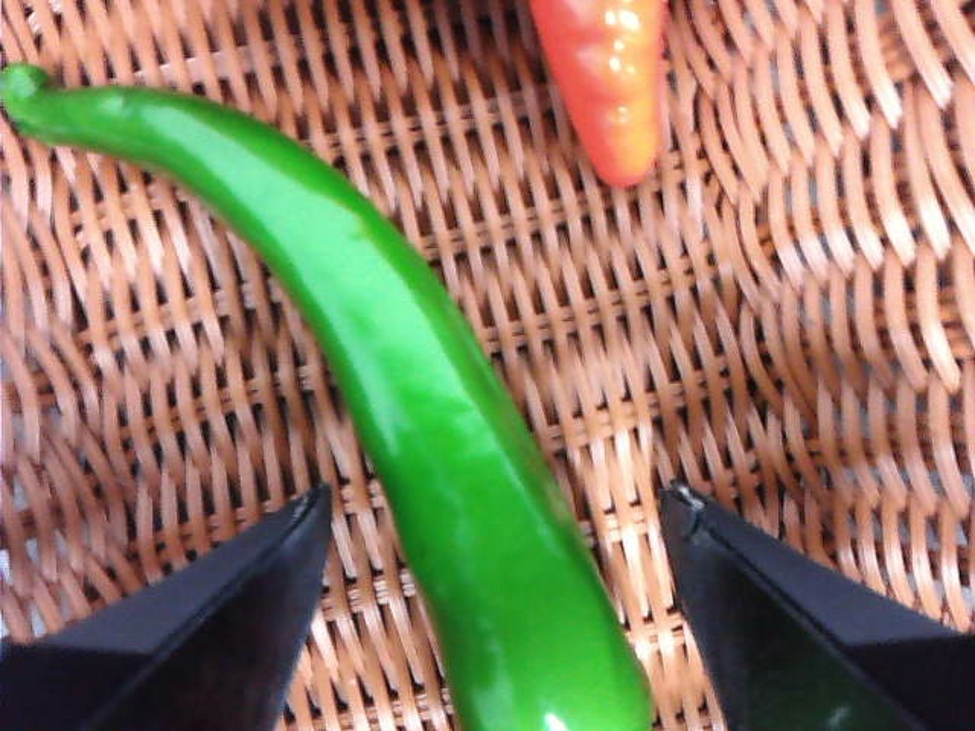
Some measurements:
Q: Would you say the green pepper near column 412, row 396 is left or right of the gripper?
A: The answer is left.
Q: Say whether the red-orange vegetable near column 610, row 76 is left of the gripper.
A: No
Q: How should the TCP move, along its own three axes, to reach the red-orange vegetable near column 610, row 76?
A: It's 2.0 centimeters right, 7.7 centimeters up and 2.2 centimeters forward.
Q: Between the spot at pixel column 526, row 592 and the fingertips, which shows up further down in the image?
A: In the image, the spot at pixel column 526, row 592 appears further down.
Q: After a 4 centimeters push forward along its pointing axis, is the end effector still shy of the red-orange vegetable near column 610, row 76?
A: No
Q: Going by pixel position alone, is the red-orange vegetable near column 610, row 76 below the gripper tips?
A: No.
